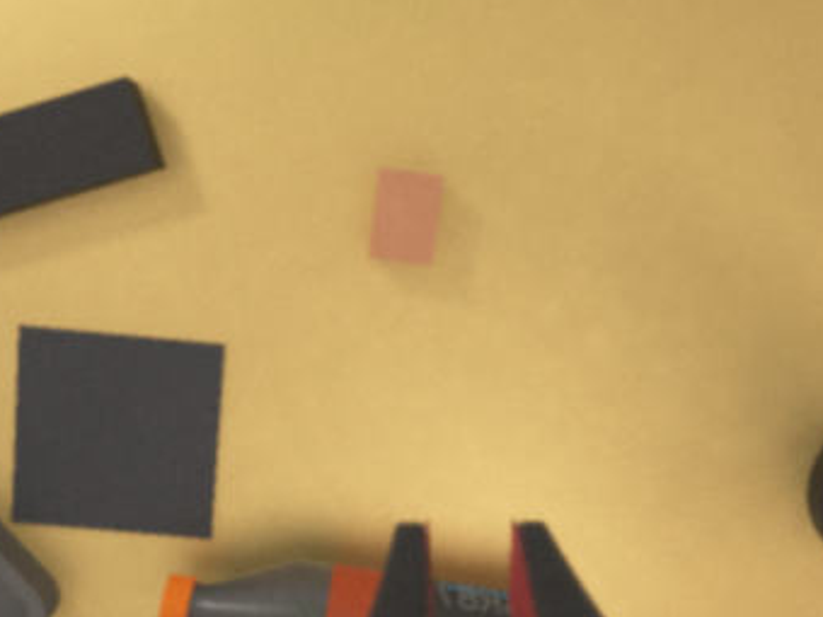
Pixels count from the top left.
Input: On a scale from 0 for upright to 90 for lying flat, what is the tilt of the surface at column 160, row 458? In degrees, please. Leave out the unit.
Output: 90
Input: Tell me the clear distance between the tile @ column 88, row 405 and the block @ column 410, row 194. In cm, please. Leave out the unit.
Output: 8.9
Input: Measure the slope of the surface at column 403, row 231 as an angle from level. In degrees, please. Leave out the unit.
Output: 0
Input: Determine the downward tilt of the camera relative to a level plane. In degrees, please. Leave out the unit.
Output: 85
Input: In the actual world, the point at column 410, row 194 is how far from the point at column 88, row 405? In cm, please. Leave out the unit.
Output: 20.3
